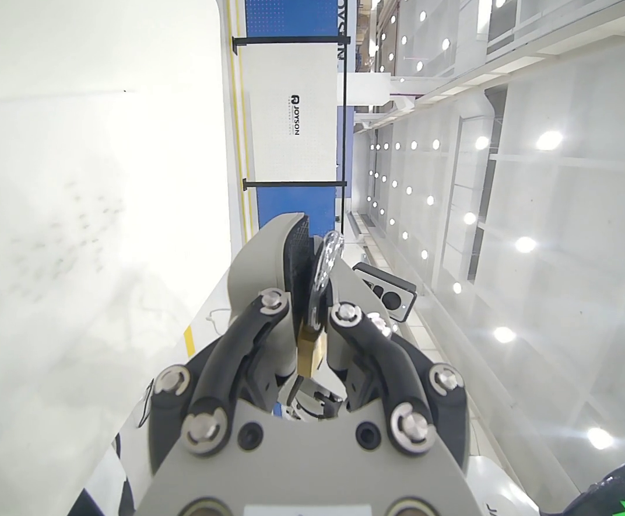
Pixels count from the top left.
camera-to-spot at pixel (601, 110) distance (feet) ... 9.9
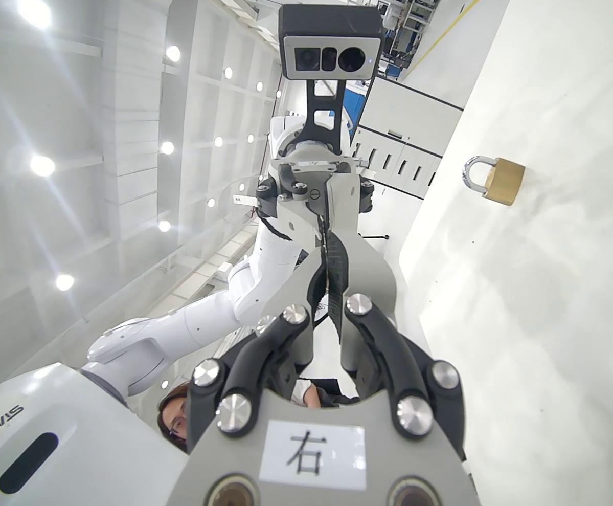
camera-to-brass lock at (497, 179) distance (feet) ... 0.8
